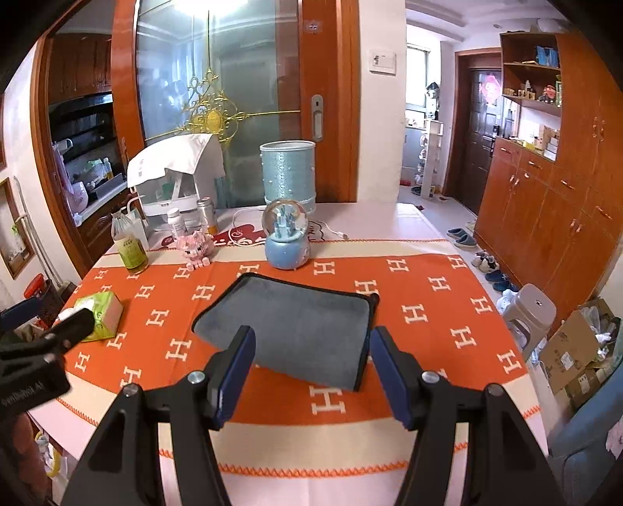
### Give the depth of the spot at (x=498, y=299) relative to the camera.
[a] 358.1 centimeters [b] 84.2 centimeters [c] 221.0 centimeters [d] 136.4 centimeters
d

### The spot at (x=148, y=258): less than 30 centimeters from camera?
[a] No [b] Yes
a

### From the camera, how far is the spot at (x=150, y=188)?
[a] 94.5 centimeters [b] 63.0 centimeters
b

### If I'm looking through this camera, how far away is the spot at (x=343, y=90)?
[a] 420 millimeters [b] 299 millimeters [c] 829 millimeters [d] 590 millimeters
d

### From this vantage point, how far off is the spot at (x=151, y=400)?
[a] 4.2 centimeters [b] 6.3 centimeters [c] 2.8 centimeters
b

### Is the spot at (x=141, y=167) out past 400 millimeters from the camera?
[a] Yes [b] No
a

